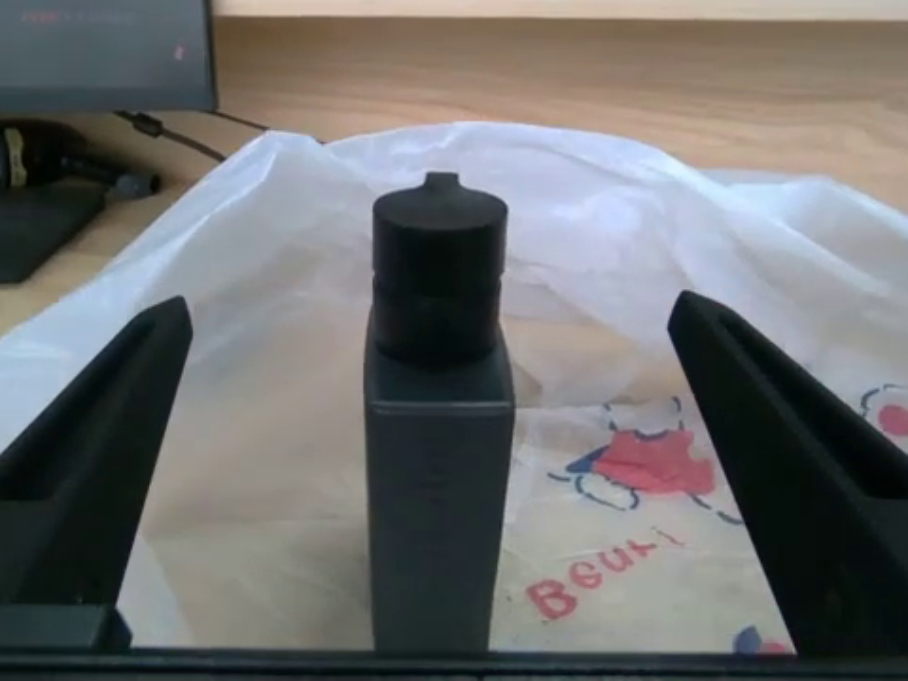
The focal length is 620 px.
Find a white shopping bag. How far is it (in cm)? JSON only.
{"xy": [628, 576], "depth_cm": 22.0}
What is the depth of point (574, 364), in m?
0.291
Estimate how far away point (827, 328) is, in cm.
24.3
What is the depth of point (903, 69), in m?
0.416
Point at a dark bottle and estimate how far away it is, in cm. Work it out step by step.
Position in the image: (439, 379)
Edge pixels: (366, 412), (513, 412)
Span in pixels = 513 - 366 = 147 px
True span ~ 3.2 cm
Depth = focal length * true span / span in pixels = 620 * 3.2 / 147 = 13.5 cm
